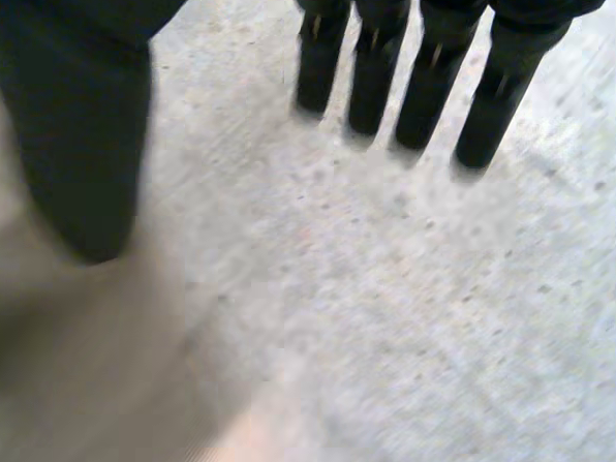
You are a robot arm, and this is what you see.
Give the depth of the shorts at (80, 377) relative to the camera.
A. 69.2cm
B. 104.3cm
C. 45.9cm
D. 157.1cm
Answer: C. 45.9cm
Camera-to-spot at pixel (289, 346) range?
A. 86.9cm
B. 13.3cm
C. 46.5cm
D. 24.9cm
Answer: C. 46.5cm
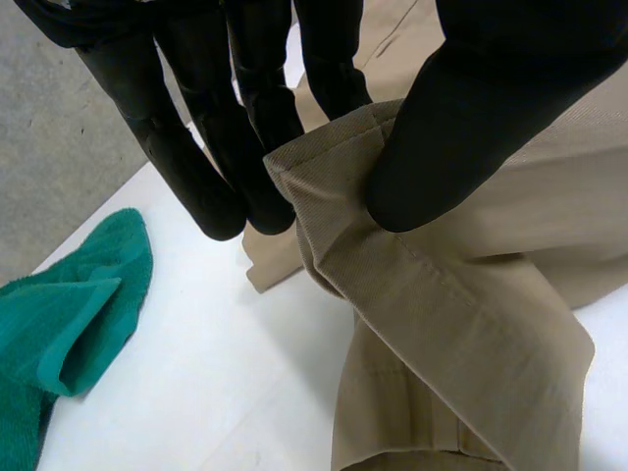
Give the depth of the spot at pixel (34, 375) relative to the camera.
A. 53.8cm
B. 30.7cm
Answer: B. 30.7cm
Camera-to-spot at pixel (159, 177) range?
A. 57.7cm
B. 35.1cm
C. 13.0cm
D. 21.4cm
Answer: A. 57.7cm
